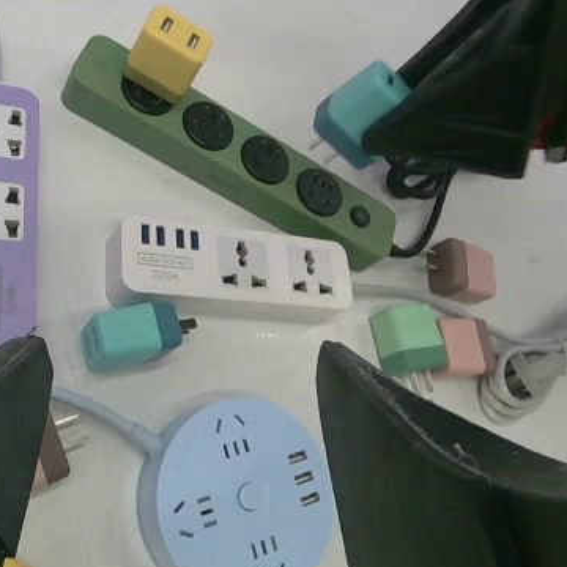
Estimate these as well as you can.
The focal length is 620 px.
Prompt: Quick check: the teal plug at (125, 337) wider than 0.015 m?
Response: yes

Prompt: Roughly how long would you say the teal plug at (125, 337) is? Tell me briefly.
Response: Maybe 0.06 m.

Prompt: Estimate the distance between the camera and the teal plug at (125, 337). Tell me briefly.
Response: 0.32 m from the camera.

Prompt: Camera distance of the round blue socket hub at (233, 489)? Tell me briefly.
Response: Close to 0.33 m.

